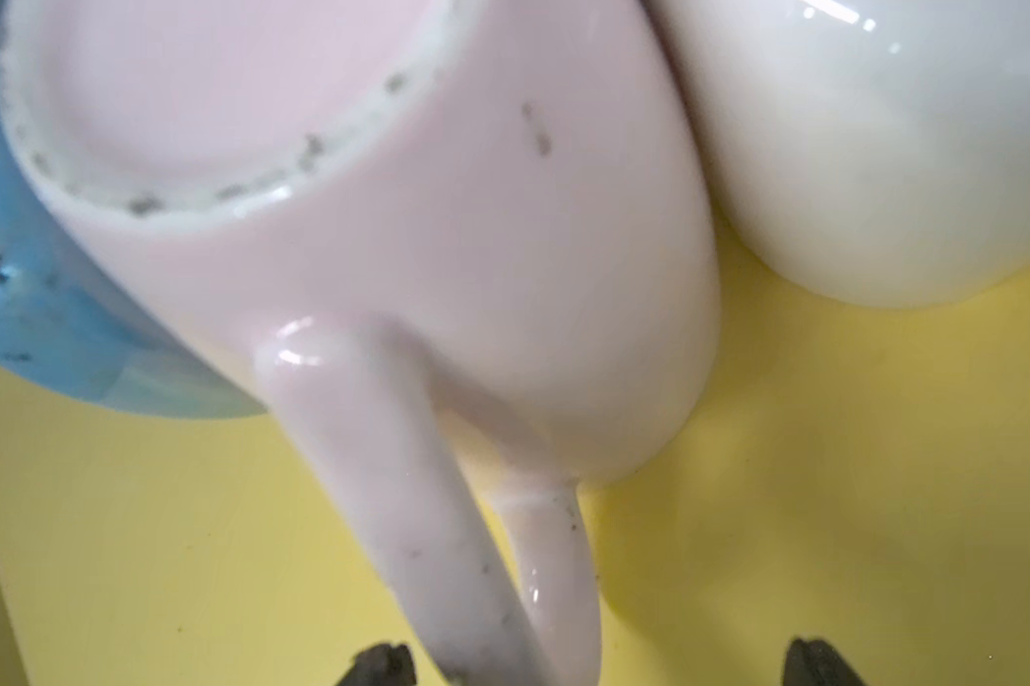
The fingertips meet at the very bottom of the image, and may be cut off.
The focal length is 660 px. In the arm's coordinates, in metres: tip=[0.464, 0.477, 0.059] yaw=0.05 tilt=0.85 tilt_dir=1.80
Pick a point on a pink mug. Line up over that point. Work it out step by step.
Pink mug: pixel (339, 121)
Spot straight below the gripper: (598, 668)
Error right in the picture ≈ -0.007 m
Error up in the picture ≈ 0.045 m
Picture right, in the arm's axes = (cos(yaw), sin(yaw)) = (cos(0.05), sin(0.05)) = (0.999, 0.050)
Picture up, in the arm's axes = (-sin(yaw), cos(yaw)) = (-0.050, 0.999)
Move = error right × picture right + error up × picture up = -0.007 × (0.999, 0.050) + 0.045 × (-0.050, 0.999) = (-0.009, 0.045) m
Target = tip + move = (0.464, 0.477) + (-0.009, 0.045) = (0.455, 0.522) m
Length of the move = √((-0.009)² + 0.045²) = 0.046 m
Lined up to begin with (within 0.02 m)? 0.046 ≥ 0.02, so no
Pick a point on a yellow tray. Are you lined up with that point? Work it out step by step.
Yellow tray: pixel (1003, 529)
Spot straight below the gripper: (598, 668)
Error right in the picture ≈ 0.071 m
Error up in the picture ≈ 0.019 m
Picture right, in the arm's axes = (cos(yaw), sin(yaw)) = (cos(0.05), sin(0.05)) = (0.999, 0.050)
Picture up, in the arm's axes = (-sin(yaw), cos(yaw)) = (-0.050, 0.999)
Move = error right × picture right + error up × picture up = 0.071 × (0.999, 0.050) + 0.019 × (-0.050, 0.999) = (0.070, 0.023) m
Target = tip + move = (0.464, 0.477) + (0.070, 0.023) = (0.534, 0.500) m
Length of the move = √(0.070² + 0.023²) = 0.074 m
Lined up (within 0.02 m)? 0.074 ≥ 0.02, so no
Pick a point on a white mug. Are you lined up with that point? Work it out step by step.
White mug: pixel (951, 121)
Spot straight below the gripper: (598, 668)
Error right in the picture ≈ 0.048 m
Error up in the picture ≈ 0.054 m
Picture right, in the arm's axes = (cos(yaw), sin(yaw)) = (cos(0.05), sin(0.05)) = (0.999, 0.050)
Picture up, in the arm's axes = (-sin(yaw), cos(yaw)) = (-0.050, 0.999)
Move = error right × picture right + error up × picture up = 0.048 × (0.999, 0.050) + 0.054 × (-0.050, 0.999) = (0.045, 0.056) m
Target = tip + move = (0.464, 0.477) + (0.045, 0.056) = (0.509, 0.533) m
Length of the move = √(0.045² + 0.056²) = 0.072 m
Lined up (within 0.02 m)? 0.072 ≥ 0.02, so no
